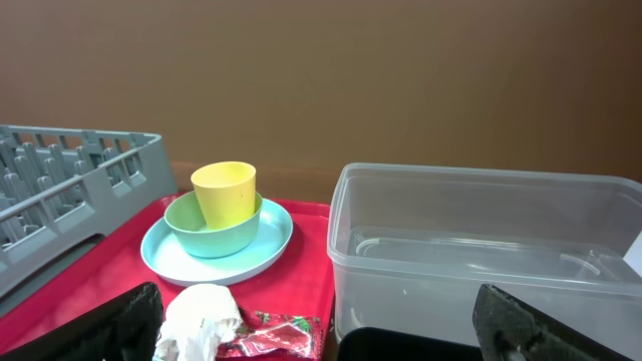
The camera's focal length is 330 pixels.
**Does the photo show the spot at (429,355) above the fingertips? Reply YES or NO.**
NO.

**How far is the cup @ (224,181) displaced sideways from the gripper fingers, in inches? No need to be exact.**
It's 5 in to the left.

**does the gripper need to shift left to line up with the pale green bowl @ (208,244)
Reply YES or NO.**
YES

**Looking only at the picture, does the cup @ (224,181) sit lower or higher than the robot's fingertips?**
In the picture, the cup @ (224,181) appears higher than the robot's fingertips.

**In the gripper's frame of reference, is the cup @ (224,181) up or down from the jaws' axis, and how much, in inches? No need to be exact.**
For the arm to point straight at the cup @ (224,181), its up/down shift in the end effector's frame is 4 in down.

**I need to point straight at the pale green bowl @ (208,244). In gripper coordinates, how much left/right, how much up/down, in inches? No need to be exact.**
The gripper should go 5 in to the left and 6 in down.

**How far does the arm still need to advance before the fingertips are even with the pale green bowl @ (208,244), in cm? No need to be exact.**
The pale green bowl @ (208,244): 23 cm.

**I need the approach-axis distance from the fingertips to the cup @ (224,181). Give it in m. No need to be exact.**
Something like 0.29 m.

